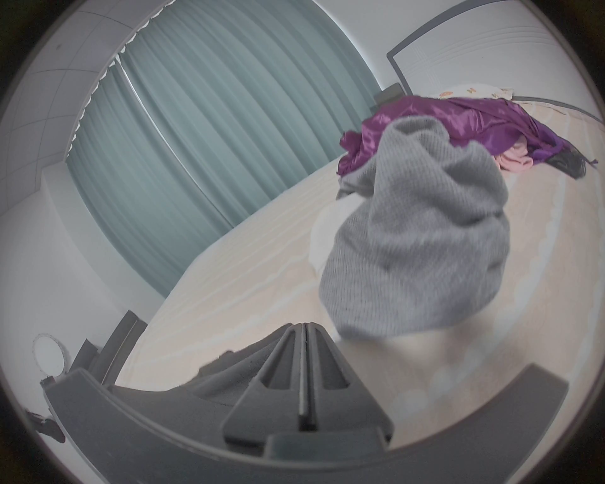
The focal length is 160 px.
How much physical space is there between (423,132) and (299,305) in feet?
0.69

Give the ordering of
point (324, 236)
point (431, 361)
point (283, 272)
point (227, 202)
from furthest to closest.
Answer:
point (227, 202), point (283, 272), point (324, 236), point (431, 361)

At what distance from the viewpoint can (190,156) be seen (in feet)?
3.55

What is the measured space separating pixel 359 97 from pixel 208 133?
1.23 m

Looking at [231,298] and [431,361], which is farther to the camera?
[231,298]

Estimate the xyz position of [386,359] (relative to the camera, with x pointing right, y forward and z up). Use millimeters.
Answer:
(60, 93, -84)

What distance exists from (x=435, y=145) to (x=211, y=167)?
4.741ft

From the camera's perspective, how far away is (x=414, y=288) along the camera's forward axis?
87 mm

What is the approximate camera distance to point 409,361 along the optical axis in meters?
0.08

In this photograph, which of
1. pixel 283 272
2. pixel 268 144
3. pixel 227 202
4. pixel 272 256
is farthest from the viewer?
pixel 227 202

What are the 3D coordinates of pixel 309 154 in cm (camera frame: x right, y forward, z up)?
(5.7, 116.3, 67.3)

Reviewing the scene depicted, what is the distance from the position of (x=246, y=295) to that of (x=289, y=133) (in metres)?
1.21

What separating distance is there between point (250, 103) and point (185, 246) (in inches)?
57.40

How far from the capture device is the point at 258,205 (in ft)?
4.33

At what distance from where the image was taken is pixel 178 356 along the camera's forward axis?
0.777 ft

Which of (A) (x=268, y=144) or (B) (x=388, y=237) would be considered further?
(A) (x=268, y=144)

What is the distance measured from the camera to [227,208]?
1.31 m

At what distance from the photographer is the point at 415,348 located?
0.09m

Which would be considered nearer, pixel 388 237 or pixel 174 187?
pixel 388 237

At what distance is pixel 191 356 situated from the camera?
215 mm

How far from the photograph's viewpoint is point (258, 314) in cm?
21.4

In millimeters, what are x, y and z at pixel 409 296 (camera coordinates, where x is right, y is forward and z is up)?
(67, 87, -34)

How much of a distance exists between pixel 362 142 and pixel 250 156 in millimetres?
1161
